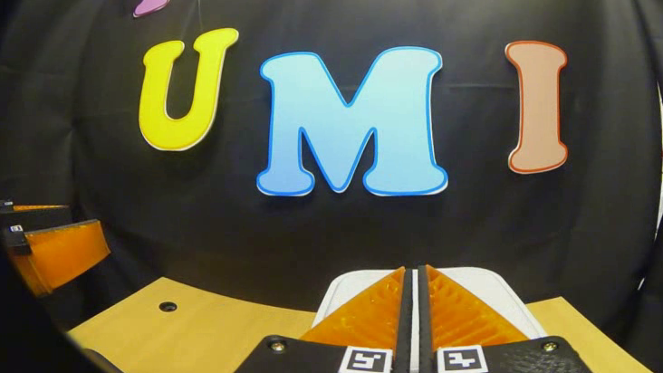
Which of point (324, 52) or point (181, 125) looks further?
point (181, 125)

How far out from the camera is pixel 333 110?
498 mm

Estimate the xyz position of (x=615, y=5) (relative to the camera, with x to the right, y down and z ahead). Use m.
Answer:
(0.650, -0.486, 0.296)

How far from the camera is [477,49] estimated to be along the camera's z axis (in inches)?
16.98

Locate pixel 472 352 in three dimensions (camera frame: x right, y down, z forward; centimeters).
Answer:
(3.5, 5.8, 6.5)

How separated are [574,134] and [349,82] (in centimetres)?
47.7

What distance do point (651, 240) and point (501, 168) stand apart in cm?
47.5

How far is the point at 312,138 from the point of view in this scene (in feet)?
1.69

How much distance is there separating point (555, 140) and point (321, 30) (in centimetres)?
53.3

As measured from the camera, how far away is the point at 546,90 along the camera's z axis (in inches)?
16.36

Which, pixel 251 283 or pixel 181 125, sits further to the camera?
pixel 251 283

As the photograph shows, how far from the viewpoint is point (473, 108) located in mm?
455

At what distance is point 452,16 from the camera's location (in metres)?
0.43

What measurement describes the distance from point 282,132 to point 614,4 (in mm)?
866

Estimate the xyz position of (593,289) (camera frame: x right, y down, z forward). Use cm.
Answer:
(61.1, 33.9, 46.1)

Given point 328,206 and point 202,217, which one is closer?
point 328,206

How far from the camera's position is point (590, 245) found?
457 mm

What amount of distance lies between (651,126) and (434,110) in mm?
518

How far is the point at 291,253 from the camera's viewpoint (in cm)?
59.2

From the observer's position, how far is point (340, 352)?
0.247 ft

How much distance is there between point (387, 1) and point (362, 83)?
21.2cm
